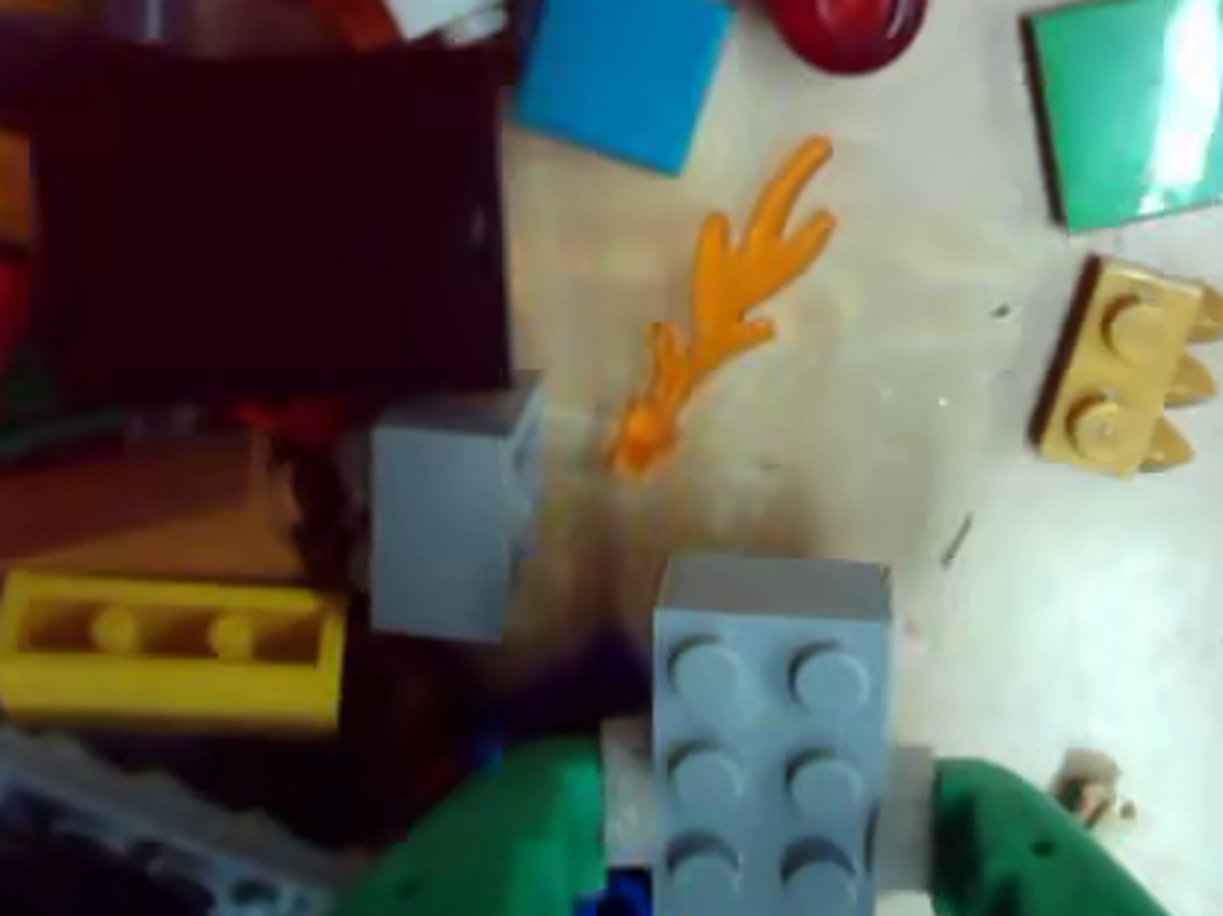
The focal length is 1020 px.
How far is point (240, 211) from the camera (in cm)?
11.2
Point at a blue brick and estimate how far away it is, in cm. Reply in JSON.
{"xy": [627, 45], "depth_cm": 11.7}
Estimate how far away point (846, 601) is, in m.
0.114
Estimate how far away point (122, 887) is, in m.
0.113
